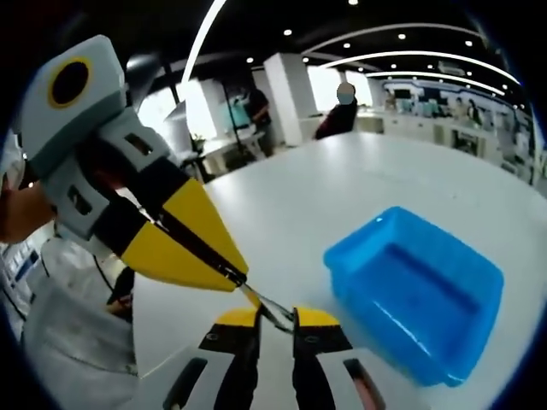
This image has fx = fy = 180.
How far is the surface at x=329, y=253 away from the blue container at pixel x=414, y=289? roughly 11.5 cm
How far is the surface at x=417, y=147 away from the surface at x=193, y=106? roughly 392.9 cm
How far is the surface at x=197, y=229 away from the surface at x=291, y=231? roughly 23.5 cm
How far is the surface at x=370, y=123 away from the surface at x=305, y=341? roughly 322.3 cm
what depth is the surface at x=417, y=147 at roughly 54.4 cm
